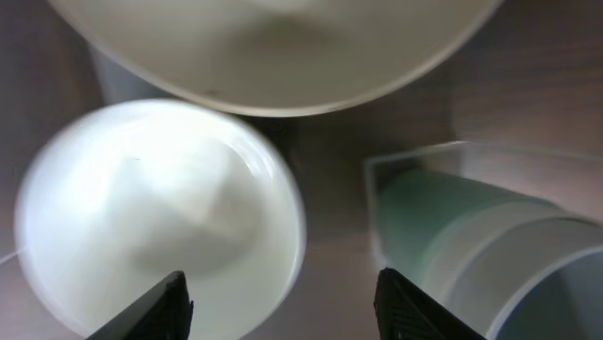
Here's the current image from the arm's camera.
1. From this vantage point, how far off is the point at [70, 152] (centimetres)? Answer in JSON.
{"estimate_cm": 14.0}
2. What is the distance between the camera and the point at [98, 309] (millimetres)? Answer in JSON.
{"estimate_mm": 160}
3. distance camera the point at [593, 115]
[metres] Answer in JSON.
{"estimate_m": 0.238}
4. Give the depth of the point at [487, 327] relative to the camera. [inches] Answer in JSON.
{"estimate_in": 4.4}
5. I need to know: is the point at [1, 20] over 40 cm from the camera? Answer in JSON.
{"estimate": false}
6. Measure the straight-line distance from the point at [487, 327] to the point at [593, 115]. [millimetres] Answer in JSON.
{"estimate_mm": 206}
